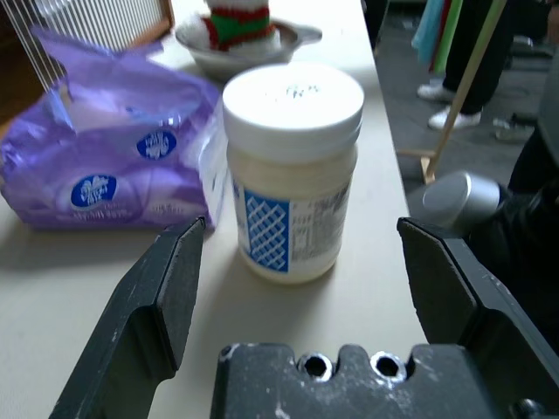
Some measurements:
Operator: Which one is closer to the lens, the purple box @ (x=108, y=165) or the point at (x=515, y=338), in this image?
Robot: point at (x=515, y=338)
Operator: Is the point at (x=210, y=333) at a shallower depth than the point at (x=50, y=41)? Return a boolean.
Robot: true
Operator: Tell me by how much the point at (x=303, y=270) is farther from the camera than the point at (x=340, y=137). Report lengths in cm. Roughly is fine.
Robot: 4
Operator: Figure out whether the point at (x=247, y=331) or the point at (x=146, y=76) is nearer the camera.
Robot: point at (x=247, y=331)
